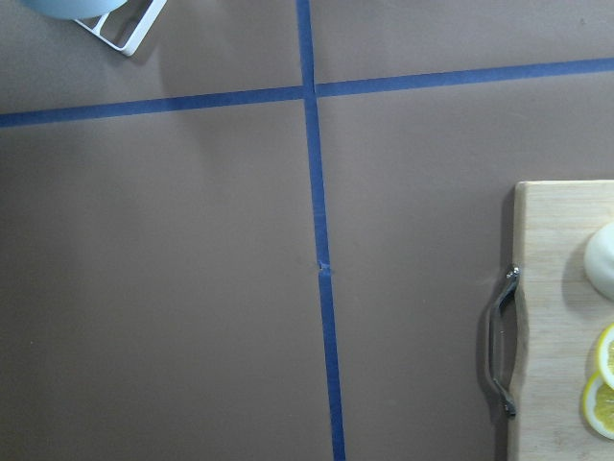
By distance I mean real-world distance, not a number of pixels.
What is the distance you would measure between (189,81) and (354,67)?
12.5 centimetres

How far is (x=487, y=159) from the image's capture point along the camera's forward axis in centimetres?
33.8

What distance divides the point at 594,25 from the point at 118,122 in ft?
1.196

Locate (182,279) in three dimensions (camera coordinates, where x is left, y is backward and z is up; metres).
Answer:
(0.098, -0.350, -0.037)

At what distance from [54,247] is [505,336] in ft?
1.180

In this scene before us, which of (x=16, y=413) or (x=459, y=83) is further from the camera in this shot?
(x=16, y=413)

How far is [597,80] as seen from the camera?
1.089ft

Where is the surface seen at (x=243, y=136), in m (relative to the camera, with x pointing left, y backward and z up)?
(0.049, -0.341, 0.073)

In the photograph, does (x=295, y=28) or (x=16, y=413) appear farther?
(x=16, y=413)

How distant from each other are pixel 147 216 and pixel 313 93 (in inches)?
6.25

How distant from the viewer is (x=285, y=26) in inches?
13.14

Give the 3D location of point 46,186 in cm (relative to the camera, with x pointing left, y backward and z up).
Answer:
(20.3, -34.6, 3.6)

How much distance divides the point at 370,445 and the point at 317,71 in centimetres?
29.5

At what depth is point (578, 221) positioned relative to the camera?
1.067 ft

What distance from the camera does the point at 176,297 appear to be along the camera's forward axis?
1.153 ft

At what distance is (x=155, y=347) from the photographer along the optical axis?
0.355 m

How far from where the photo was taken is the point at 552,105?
33.4 cm

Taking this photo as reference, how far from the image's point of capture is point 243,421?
0.358m

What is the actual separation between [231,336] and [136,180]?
0.467ft

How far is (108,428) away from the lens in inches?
14.18
